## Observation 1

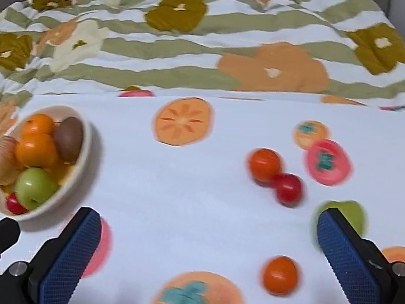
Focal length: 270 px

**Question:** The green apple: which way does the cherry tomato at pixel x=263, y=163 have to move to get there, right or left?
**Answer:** Left

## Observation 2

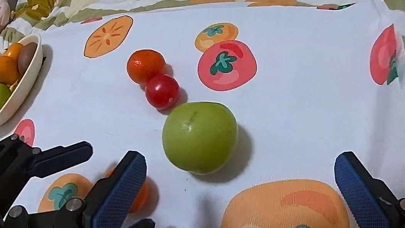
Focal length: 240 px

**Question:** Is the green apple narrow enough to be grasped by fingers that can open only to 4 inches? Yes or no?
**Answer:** Yes

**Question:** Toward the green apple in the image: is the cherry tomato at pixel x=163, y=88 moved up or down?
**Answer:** Down

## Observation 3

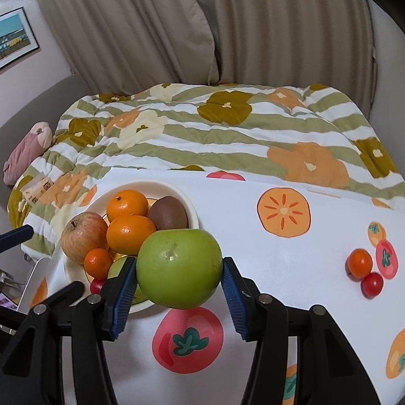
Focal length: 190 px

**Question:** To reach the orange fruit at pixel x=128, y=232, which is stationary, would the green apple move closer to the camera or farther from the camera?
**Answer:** Farther

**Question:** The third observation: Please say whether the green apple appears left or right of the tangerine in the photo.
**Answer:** Right

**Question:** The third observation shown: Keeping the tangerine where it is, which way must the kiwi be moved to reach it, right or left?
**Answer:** Left

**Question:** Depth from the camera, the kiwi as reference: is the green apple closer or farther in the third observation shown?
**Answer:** Closer

